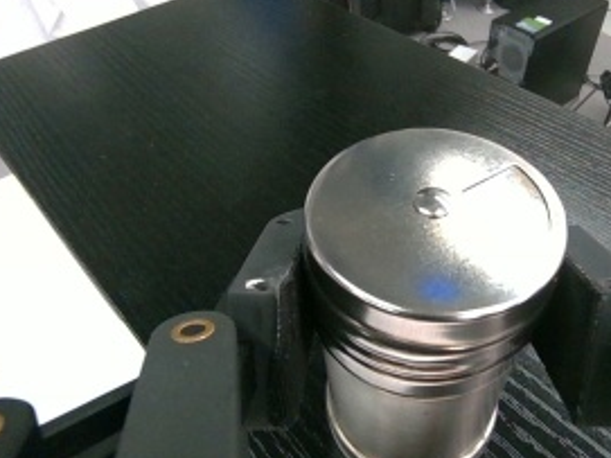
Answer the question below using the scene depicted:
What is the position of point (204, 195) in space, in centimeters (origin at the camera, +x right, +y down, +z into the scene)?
(-3.9, -1.3, 20.0)

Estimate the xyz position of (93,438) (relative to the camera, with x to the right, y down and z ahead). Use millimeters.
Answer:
(-27, 27, 67)

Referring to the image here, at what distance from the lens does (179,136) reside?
22.9 cm

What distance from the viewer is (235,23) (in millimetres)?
302

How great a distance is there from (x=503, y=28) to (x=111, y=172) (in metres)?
1.480

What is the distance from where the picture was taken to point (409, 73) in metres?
0.249

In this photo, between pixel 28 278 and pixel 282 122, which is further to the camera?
pixel 28 278

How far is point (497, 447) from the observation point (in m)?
0.123

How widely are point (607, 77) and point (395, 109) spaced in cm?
140.9

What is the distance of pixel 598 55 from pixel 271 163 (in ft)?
7.167

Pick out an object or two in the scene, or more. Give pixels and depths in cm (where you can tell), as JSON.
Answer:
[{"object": "black raised shelf", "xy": [174, 118], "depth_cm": 23.8}, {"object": "shiny steel canister", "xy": [431, 244]}]

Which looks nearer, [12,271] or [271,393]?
[271,393]

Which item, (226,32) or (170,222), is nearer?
(170,222)

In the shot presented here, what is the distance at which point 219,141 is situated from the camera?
0.732ft

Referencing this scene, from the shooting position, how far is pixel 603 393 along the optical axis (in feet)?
0.228

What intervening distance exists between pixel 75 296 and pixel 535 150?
0.399m

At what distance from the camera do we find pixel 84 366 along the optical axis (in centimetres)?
40.5

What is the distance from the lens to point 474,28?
2.117m
